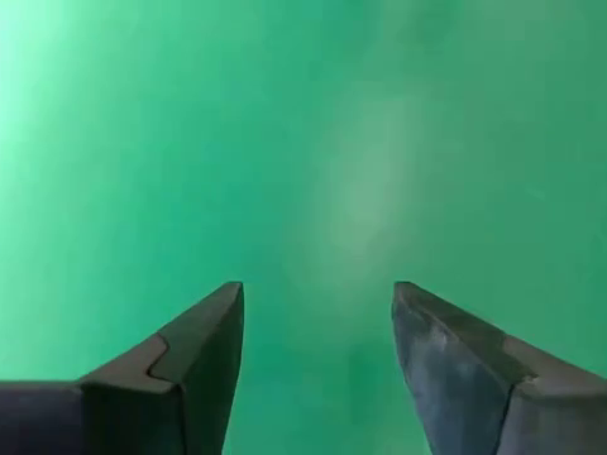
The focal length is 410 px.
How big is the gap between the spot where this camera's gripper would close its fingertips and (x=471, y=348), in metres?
0.045

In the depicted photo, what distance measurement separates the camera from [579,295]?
159mm

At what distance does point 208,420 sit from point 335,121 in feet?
0.449

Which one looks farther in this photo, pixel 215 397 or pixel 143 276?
pixel 143 276

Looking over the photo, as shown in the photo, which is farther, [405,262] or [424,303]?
[405,262]

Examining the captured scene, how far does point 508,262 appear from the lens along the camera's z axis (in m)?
0.163

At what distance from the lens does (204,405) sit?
6.8 centimetres

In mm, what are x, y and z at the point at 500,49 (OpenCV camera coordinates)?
(86, -78, 182)

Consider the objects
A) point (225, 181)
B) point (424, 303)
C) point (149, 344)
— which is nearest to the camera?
point (149, 344)

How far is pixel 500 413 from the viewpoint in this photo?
0.209 feet

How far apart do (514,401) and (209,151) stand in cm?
15.0

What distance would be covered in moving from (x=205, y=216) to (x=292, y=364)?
0.070 metres

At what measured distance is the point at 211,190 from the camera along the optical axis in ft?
0.572

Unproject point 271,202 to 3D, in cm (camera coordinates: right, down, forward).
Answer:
(-1.4, -1.0, 17.2)

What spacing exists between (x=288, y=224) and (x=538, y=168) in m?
0.104

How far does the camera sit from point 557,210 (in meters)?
0.166

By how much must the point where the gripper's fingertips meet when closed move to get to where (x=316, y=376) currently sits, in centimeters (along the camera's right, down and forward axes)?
(0.0, 3.7, 4.7)

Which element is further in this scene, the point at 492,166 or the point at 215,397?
the point at 492,166

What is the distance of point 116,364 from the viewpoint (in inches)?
2.41

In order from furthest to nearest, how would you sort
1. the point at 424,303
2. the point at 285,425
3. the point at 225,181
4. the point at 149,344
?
the point at 225,181
the point at 285,425
the point at 424,303
the point at 149,344

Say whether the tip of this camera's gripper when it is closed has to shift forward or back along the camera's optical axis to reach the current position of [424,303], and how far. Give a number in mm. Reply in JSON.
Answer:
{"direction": "back", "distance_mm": 18}

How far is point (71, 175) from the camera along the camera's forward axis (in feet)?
0.587

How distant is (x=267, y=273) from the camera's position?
0.166 metres

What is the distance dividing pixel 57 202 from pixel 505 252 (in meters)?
0.190

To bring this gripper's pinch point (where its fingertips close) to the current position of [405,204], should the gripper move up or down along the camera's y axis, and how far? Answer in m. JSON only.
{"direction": "up", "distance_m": 0.030}

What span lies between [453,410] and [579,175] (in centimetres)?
13.6

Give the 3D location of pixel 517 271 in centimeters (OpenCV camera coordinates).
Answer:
(8.3, 1.7, 16.2)
